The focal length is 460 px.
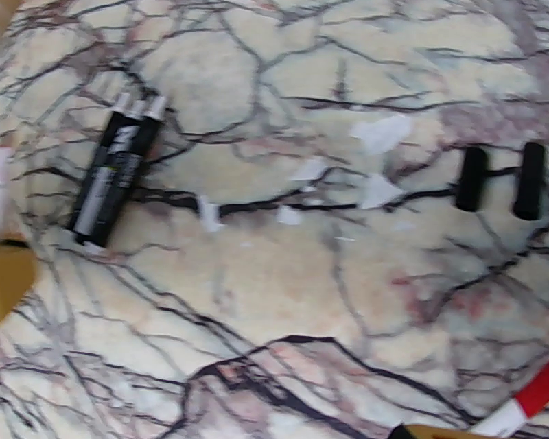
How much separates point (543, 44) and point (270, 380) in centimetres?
25.6

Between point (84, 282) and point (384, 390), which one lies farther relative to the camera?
point (84, 282)

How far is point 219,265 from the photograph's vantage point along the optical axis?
11.26 inches

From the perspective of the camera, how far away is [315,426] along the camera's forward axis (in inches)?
9.04

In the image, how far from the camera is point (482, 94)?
0.238 m

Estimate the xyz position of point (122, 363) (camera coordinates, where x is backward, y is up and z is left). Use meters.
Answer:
(-0.298, -0.102, 0.102)

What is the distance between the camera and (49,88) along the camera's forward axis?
0.447 meters

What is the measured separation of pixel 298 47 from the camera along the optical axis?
30.6cm

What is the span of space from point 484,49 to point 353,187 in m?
0.121

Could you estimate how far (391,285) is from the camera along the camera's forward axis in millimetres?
235

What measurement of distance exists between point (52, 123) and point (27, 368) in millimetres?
244

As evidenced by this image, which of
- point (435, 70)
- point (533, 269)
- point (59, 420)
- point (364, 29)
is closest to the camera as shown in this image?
point (533, 269)

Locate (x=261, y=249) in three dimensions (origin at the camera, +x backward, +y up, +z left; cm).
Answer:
(-27.6, -1.8, 0.8)

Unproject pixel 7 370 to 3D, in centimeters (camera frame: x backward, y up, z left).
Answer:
(-35.2, -14.2, 23.6)

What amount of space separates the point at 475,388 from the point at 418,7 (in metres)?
0.231

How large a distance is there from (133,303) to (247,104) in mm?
159

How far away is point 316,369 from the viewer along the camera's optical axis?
24.0 cm

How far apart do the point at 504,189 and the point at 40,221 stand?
37.3 cm

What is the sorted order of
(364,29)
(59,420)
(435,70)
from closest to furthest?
1. (435,70)
2. (364,29)
3. (59,420)

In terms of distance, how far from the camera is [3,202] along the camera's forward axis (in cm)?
18.7

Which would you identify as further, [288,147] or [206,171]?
[206,171]

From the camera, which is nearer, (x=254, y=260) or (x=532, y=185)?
(x=532, y=185)

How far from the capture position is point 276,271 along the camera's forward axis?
0.879 ft
